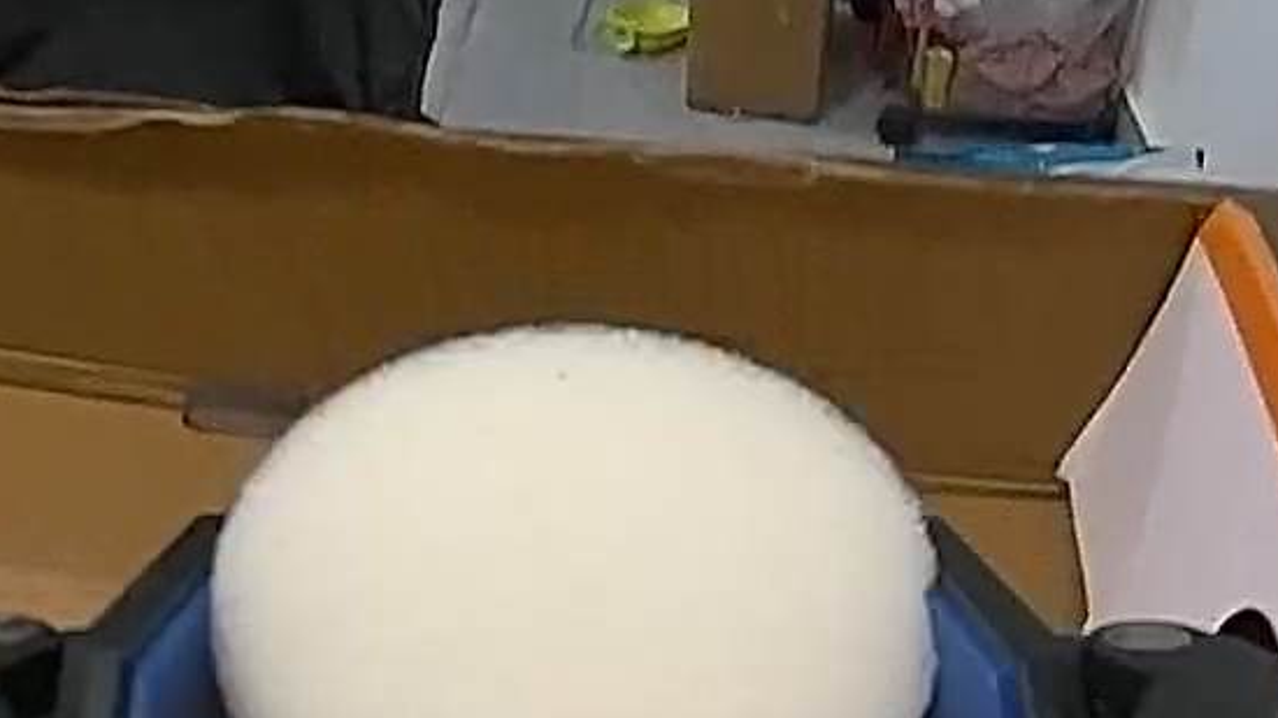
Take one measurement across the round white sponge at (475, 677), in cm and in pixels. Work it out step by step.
Physical span ≈ 4.9 cm
Edge pixels: (221, 677), (930, 677)
Span in pixels = 930 - 221 = 709 px
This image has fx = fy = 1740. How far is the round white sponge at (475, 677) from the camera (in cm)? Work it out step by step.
Depth = focal length × physical span / span in pixels = 1740 × 4.9 / 709 = 12.0 cm
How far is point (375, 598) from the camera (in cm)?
11.7
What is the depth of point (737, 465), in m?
0.127
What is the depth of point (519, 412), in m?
0.131
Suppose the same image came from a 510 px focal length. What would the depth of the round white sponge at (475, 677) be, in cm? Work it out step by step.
Depth = focal length × physical span / span in pixels = 510 × 4.9 / 709 = 3.5 cm
